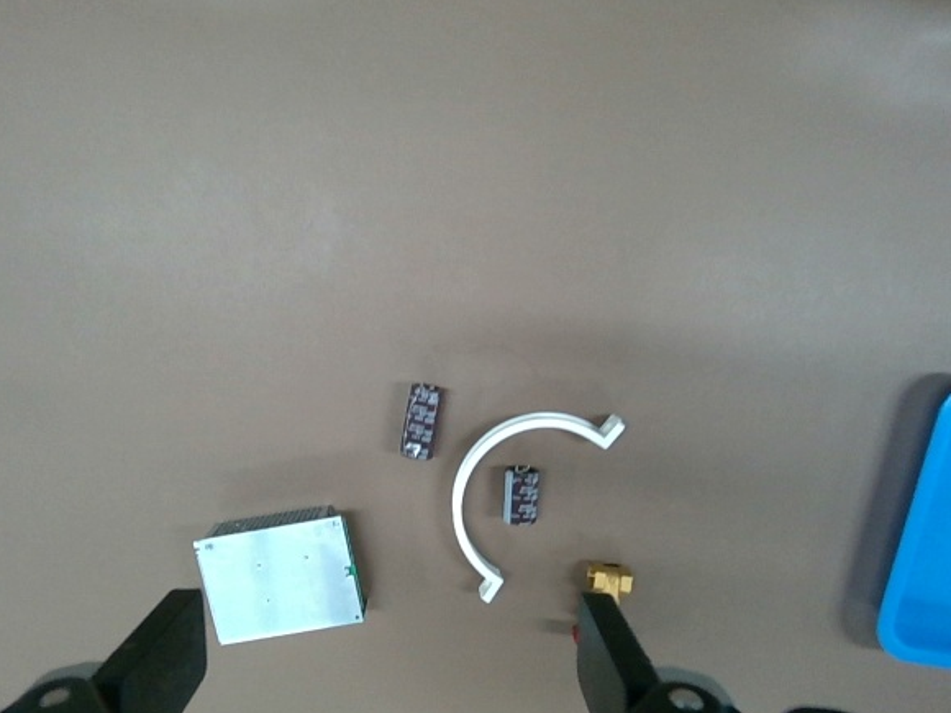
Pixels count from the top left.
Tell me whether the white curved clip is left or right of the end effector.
right
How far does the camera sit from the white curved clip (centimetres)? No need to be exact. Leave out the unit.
54
